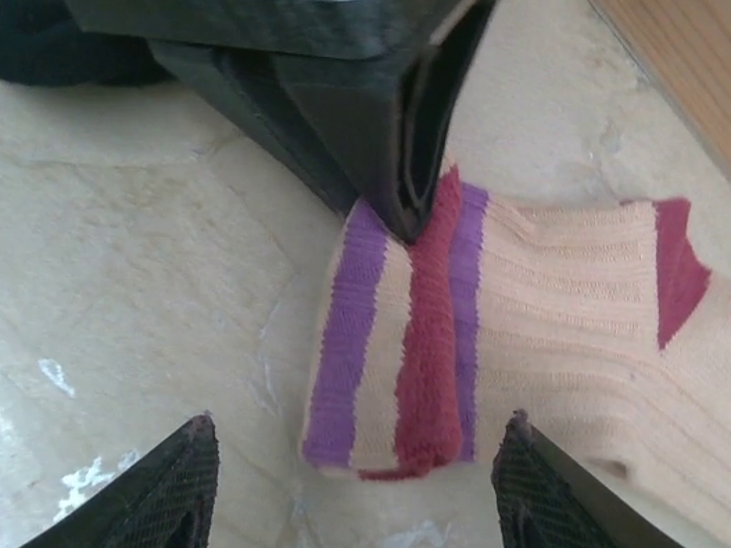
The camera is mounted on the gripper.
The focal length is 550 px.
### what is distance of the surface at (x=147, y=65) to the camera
That's 13.5 cm.

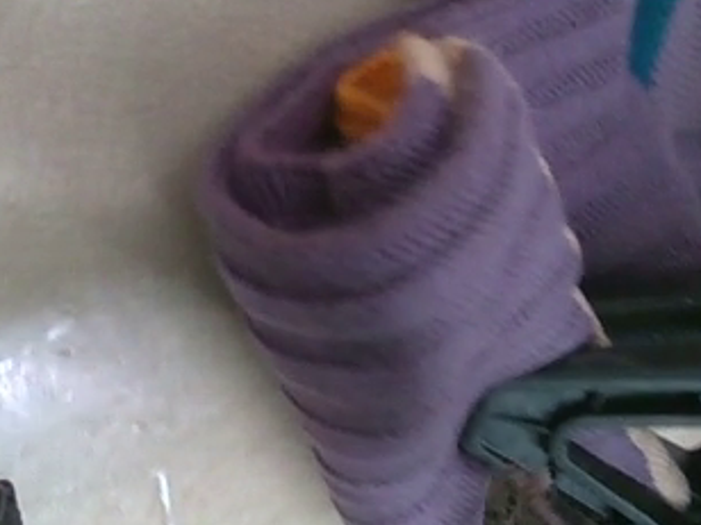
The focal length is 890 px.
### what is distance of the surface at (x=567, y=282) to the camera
That's 12.5 cm.

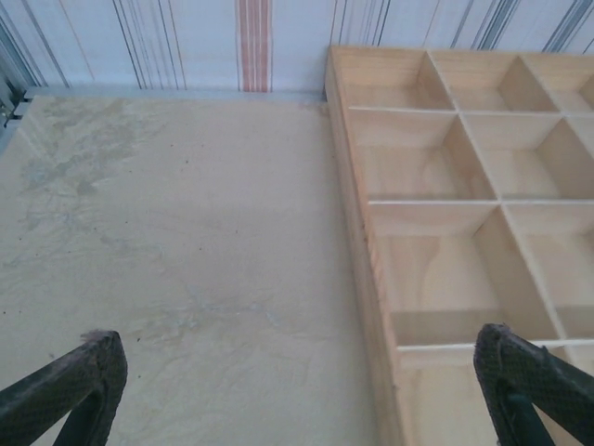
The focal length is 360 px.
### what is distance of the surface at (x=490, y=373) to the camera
That's 8.7 cm.

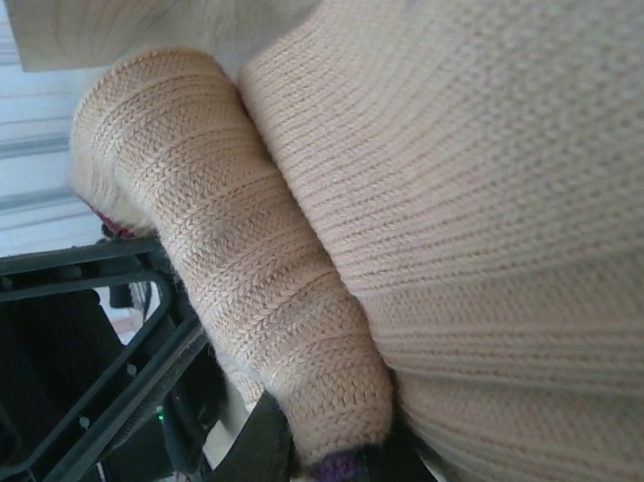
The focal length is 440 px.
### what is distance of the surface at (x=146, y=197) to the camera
That's 8.0 cm.

